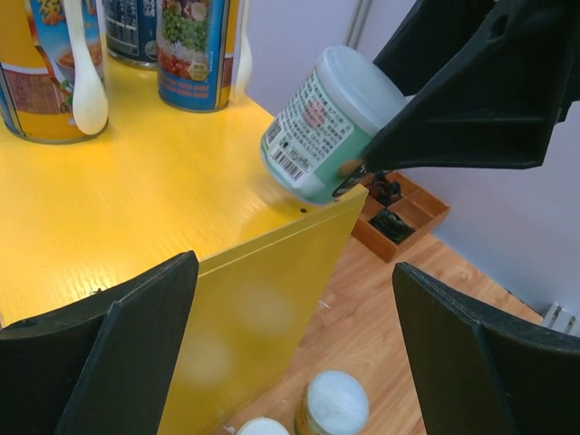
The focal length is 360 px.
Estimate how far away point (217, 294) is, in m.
0.229
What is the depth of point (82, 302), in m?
0.091
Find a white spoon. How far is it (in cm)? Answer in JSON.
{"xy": [89, 97], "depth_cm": 22.4}
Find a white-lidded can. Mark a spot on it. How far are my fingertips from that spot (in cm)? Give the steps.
Where the fingertips would meet: pixel (293, 264), depth ≈ 14.9 cm
White-lidded can: pixel (347, 99), depth ≈ 17.0 cm
Forward = object depth - fingertip depth = 17.0 - 14.9 = 2.1 cm
Right of the fingertips ≈ 2.6 cm
Down from the fingertips ≈ -7.7 cm
Straight-line distance = √(forward² + right² + down²) = √(2.1² + 2.6² + (-7.7)²) = 8.4 cm
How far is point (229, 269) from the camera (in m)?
0.218
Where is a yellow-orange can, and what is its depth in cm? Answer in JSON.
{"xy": [37, 61], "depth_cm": 20.2}
